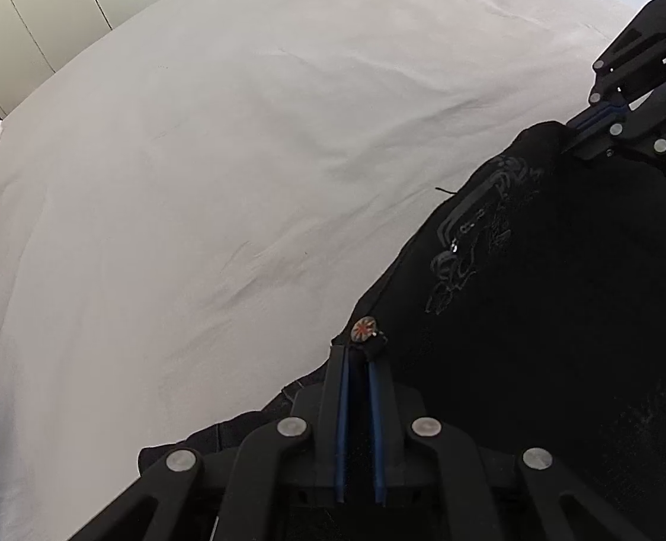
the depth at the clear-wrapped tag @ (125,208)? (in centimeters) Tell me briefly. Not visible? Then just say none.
none
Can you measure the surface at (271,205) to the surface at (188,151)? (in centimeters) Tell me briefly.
Between the surface at (271,205) and the surface at (188,151), the distance is 13.0 centimeters.
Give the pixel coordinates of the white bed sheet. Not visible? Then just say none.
(238,148)
